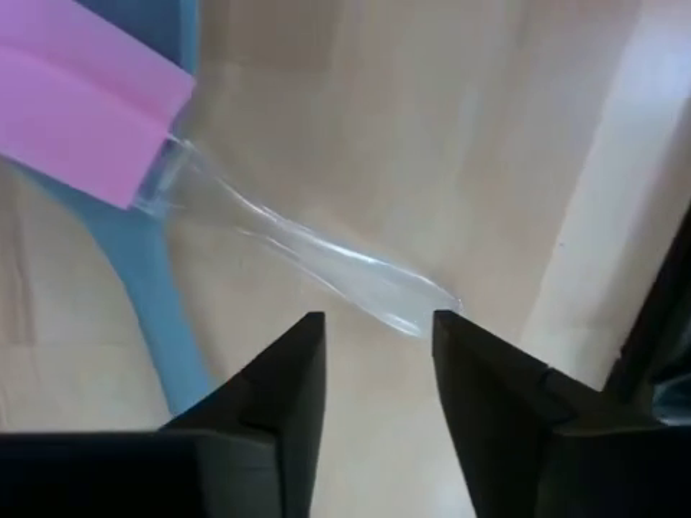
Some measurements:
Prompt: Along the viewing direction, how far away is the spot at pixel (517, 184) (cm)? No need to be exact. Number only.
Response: 15

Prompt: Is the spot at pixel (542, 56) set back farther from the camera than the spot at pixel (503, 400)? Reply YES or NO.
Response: YES

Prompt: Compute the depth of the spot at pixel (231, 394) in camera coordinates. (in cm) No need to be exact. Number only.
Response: 7

